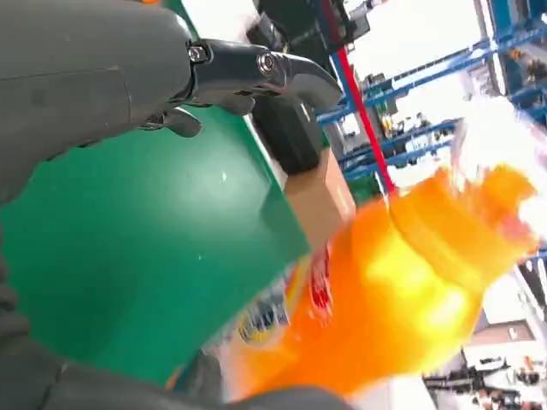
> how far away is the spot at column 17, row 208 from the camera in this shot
About 0.320 m
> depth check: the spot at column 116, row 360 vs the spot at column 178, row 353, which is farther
The spot at column 178, row 353
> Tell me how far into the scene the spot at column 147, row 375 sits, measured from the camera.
About 0.389 m
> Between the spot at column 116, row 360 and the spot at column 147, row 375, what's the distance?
About 0.045 m
